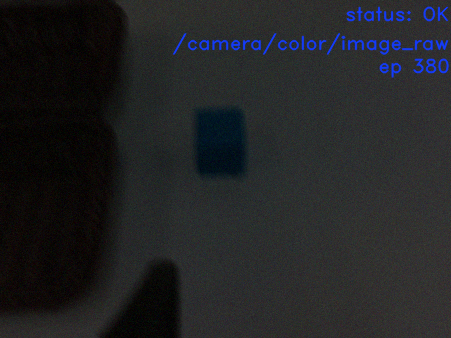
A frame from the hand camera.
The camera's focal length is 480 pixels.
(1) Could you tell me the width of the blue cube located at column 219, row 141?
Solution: Probably around 4.7 centimetres.
